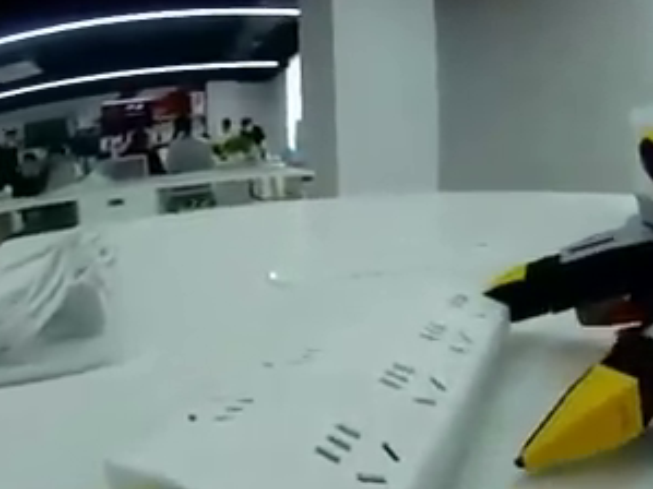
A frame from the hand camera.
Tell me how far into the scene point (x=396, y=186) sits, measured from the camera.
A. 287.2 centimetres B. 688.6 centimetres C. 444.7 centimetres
A
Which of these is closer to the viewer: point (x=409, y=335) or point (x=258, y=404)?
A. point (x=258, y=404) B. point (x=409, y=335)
A
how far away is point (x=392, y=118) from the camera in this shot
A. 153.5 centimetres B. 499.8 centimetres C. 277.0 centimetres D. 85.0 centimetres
C
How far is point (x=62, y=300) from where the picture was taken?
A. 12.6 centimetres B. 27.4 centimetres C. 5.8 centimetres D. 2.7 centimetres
B
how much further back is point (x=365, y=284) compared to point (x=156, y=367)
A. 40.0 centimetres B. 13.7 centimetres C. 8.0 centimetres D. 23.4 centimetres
B
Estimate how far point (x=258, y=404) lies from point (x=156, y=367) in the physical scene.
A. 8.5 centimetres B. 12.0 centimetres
B
